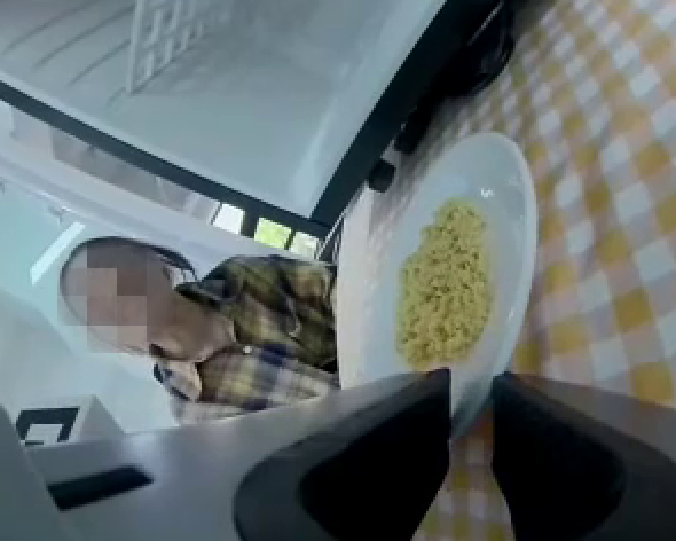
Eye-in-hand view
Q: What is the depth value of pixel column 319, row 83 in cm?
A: 36.6
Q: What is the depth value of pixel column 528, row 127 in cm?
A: 12.9
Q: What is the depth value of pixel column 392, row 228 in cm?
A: 27.3
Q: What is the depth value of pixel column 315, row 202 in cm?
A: 27.6
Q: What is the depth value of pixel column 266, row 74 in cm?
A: 34.1
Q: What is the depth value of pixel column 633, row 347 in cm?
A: 6.6
